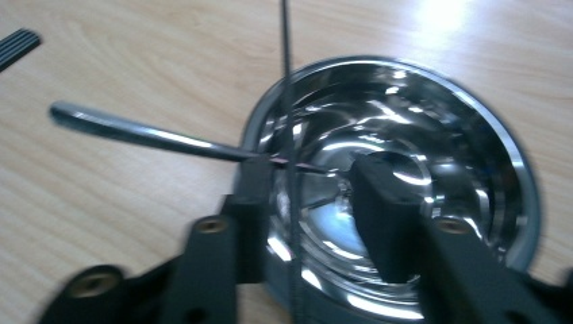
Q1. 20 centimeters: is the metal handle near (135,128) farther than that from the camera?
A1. Nope.

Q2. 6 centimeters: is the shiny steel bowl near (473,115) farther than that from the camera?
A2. Yep.

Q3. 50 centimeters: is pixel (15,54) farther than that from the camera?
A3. Nope.

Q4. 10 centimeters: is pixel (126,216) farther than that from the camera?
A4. Yep.

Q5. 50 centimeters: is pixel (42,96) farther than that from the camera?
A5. Nope.

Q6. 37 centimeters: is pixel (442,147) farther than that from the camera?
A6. Nope.

